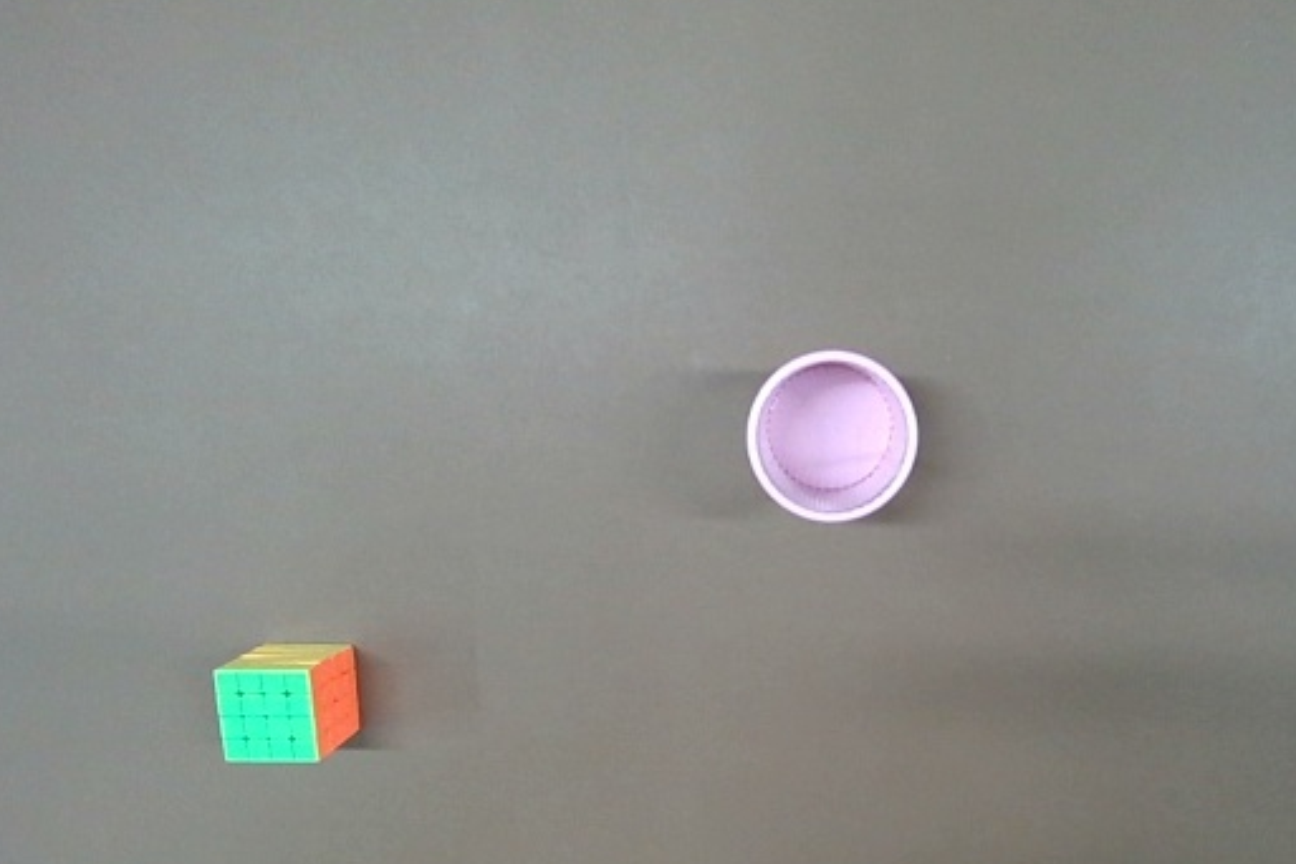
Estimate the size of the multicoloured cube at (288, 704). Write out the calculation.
Real size ≈ 7.3 cm
Edge pixels: (288, 645), (288, 761)
Size in pixels = 761 − 645 = 116 px
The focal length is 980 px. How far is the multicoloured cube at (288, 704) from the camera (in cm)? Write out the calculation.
Depth = focal length × real size / size in pixels = 980 × 7.3 / 116 = 61.7 cm
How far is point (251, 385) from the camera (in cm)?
60.9
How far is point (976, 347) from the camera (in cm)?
60.1
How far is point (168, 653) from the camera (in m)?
0.644
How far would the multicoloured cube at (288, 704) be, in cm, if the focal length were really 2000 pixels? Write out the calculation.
Depth = focal length × real size / size in pixels = 2000 × 7.3 / 116 = 125.9 cm
